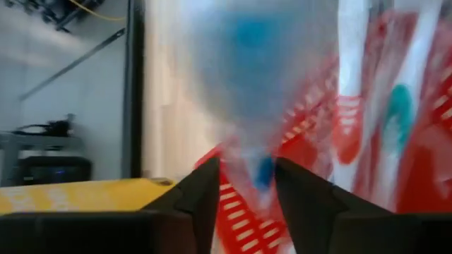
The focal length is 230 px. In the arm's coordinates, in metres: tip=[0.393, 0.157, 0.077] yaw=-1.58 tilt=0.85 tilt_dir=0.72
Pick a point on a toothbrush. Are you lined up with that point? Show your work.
Toothbrush: pixel (405, 92)
Where the gripper would land if it went straight down: (304, 174)
Gap right in the picture ≈ 0.068 m
Gap up in the picture ≈ 0.048 m
Picture right, in the arm's axes = (cos(yaw), sin(yaw)) = (cos(-1.58), sin(-1.58)) = (-0.009, -1.000)
Picture up, in the arm's axes = (-sin(yaw), cos(yaw)) = (1.000, -0.009)
Move = gap right · picture right + gap up · picture up = 0.068 · (-0.009, -1.000) + 0.048 · (1.000, -0.009) = (0.047, -0.068) m
Target = tip + move = (0.393, 0.157) + (0.047, -0.068) = (0.440, 0.089) m
Distance to move = √(0.047² + (-0.068)²) = 0.083 m
Lined up (within 0.02 m)? 0.083 ≥ 0.02, so no
